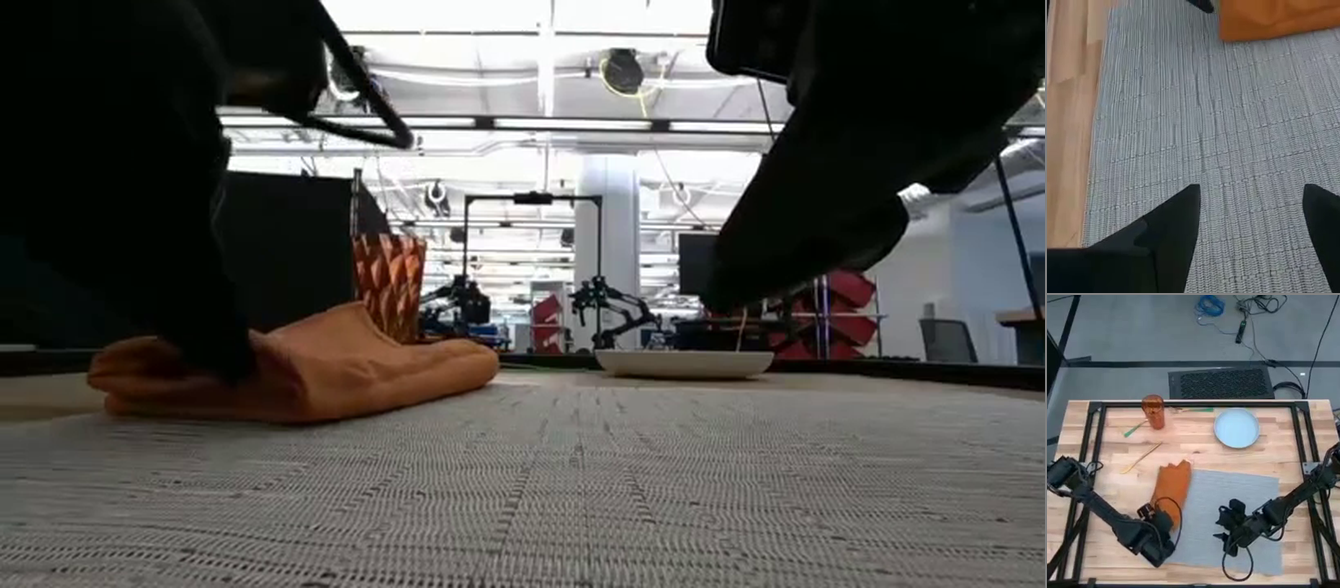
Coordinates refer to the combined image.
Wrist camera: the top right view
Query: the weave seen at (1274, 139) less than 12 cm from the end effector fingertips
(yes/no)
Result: Yes.
